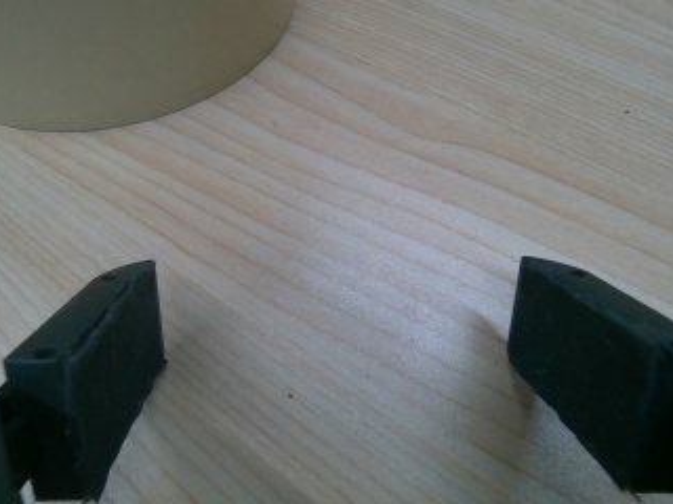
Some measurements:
proximity winner the surface at (528, 70) vs the surface at (600, 320):
the surface at (600, 320)
the surface at (175, 101) camera distance:
13.2 centimetres
the surface at (453, 59) distance to camera:
15.4 centimetres
farther target (the surface at (470, 263), the surface at (484, 87)):
the surface at (484, 87)
lens-to-surface at (150, 429) distance:
9.2 centimetres
distance from the surface at (600, 320) to the surface at (150, 429):
8.4 centimetres
